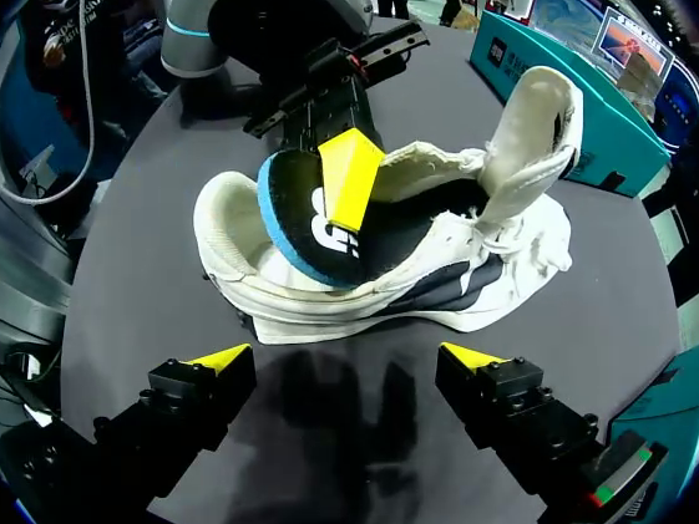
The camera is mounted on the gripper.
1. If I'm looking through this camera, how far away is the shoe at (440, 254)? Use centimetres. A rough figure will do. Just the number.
11
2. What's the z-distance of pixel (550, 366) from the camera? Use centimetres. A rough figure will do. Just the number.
17
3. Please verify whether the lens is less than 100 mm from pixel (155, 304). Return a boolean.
False
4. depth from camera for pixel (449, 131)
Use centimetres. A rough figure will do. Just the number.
29
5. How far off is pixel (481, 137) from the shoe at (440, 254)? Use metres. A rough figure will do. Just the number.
0.28
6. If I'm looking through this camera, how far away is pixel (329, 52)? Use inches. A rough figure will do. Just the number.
4
